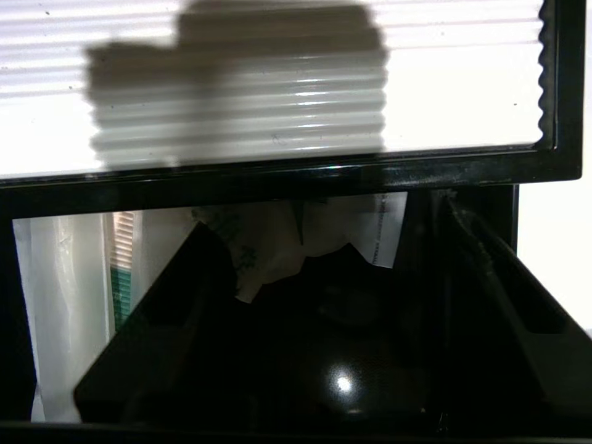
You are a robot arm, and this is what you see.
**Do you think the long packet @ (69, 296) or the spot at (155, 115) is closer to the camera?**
spot at (155, 115)

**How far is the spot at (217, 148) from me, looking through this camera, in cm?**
9.3

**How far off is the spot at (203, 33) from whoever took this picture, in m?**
0.089

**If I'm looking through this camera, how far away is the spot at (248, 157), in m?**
0.093

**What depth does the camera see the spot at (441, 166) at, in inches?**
3.6

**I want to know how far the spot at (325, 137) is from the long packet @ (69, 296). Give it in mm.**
107

